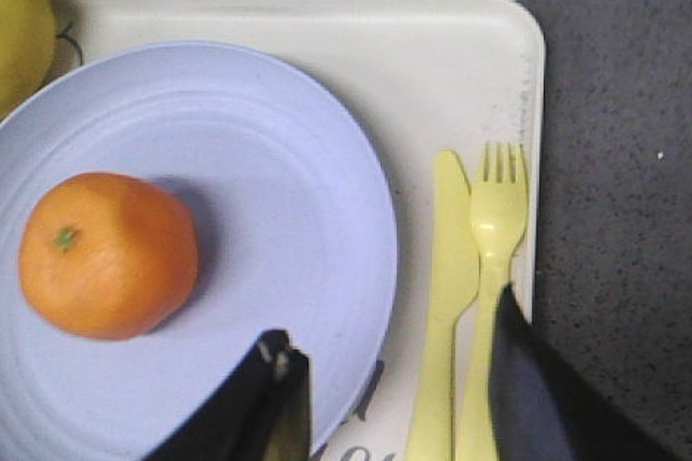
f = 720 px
Prompt: If you stood in front of the camera looking at it, would the orange at [109, 248] be on your right?
(A) no
(B) yes
Response: B

Prompt: Where, left or right, would the orange at [109, 248] be in a left-right mirrored copy of the picture?
(A) left
(B) right
Response: B

Prompt: Which direction, left or right, would a camera pan that heads away from the plate at [40, 410]?
(A) left
(B) right
Response: B

